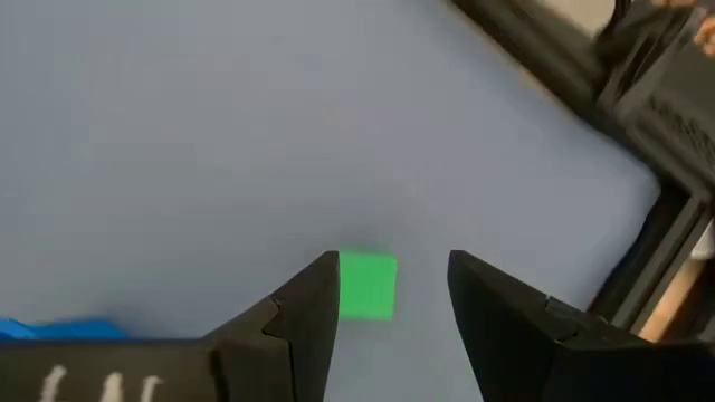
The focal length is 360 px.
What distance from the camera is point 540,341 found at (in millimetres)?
61

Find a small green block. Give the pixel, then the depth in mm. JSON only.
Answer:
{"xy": [366, 284], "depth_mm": 154}

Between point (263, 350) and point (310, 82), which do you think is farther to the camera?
point (310, 82)

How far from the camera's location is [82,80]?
0.548 ft

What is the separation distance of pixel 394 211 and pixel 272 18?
0.376ft

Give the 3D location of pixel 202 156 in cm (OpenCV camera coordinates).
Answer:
(-7.6, -2.2, 17.5)

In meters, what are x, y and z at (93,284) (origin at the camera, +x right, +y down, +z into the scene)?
(-0.125, 0.038, 0.169)

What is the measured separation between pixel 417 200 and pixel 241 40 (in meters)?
0.12

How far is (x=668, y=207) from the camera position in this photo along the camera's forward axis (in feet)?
0.67

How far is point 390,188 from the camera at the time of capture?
0.617 ft

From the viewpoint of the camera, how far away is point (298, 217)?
0.18 meters

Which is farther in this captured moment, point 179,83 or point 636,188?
point 636,188

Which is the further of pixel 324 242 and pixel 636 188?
pixel 636 188

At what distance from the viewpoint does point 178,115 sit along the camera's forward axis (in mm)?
173

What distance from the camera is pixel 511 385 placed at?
0.233 ft

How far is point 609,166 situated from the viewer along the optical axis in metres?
0.20

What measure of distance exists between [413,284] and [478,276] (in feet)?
0.36

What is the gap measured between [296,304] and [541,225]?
17.3 cm
